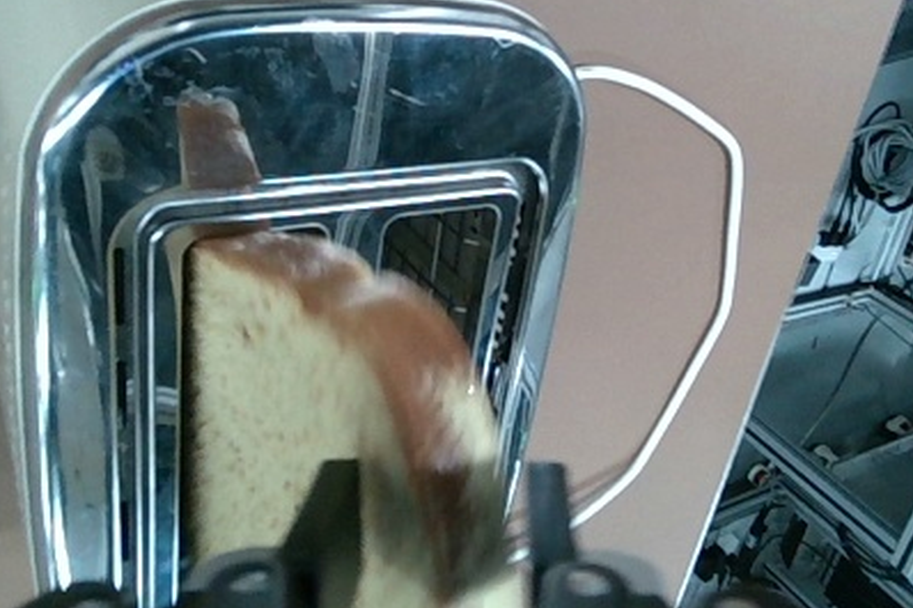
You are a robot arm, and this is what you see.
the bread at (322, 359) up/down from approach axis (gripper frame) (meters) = up 0.027
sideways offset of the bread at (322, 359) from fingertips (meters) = left 0.025
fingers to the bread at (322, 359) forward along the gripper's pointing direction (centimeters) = 1.0
